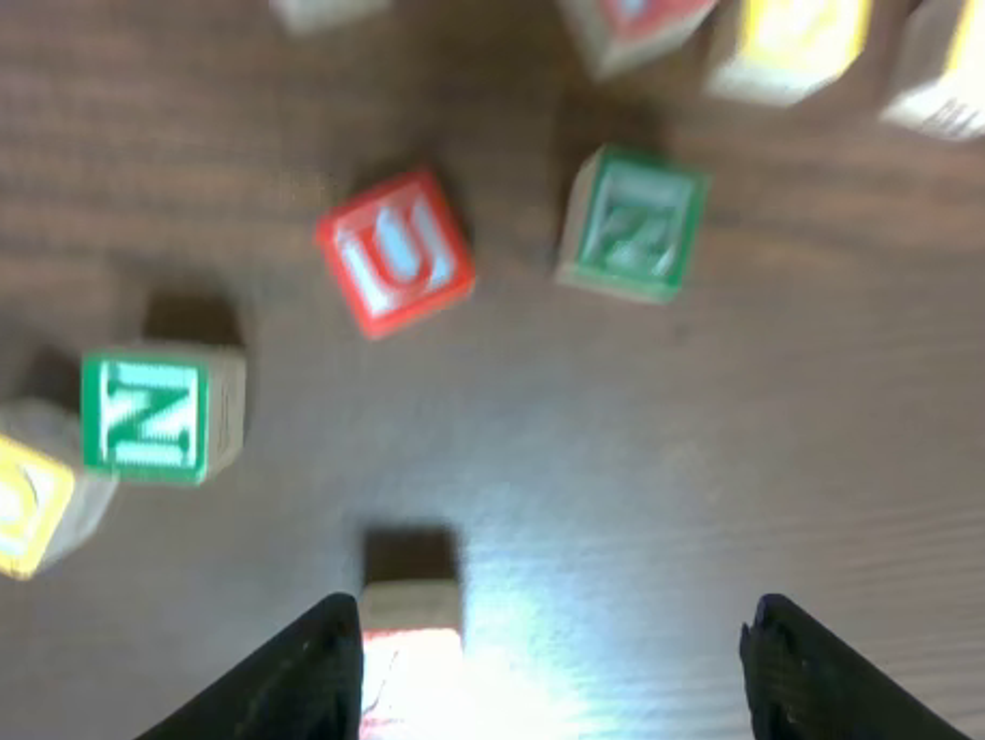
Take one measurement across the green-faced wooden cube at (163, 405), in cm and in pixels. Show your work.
Actual size: about 3.3 cm
Edge pixels: (163, 345), (163, 480)
Size in the image = 480 - 345 = 135 px
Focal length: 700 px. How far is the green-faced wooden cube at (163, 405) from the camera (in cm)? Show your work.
Depth = focal length * actual size / size in the image = 700 * 3.3 / 135 = 17.1 cm
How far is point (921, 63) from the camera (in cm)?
18.9
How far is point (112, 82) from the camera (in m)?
0.183
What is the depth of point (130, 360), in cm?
16.6
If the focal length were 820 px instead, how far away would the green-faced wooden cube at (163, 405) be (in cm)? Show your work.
Depth = focal length * actual size / size in the image = 820 * 3.3 / 135 = 20.0 cm
